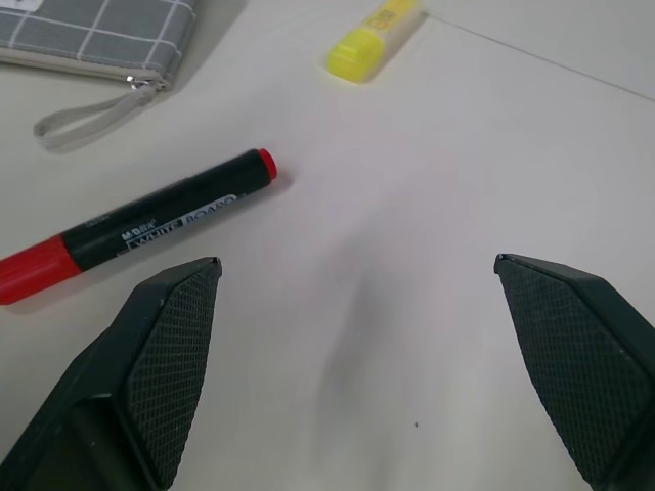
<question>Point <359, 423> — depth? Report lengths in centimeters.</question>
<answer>approximately 13.6 cm</answer>
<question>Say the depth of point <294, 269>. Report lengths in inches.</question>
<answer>approximately 6.5 in</answer>
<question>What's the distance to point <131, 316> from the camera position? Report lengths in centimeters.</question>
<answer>approximately 6.7 cm</answer>
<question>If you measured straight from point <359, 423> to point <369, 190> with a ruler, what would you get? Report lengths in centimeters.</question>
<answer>approximately 10.0 cm</answer>
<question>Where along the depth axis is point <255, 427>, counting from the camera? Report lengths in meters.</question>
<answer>approximately 0.132 m</answer>
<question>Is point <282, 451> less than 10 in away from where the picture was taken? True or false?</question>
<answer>true</answer>
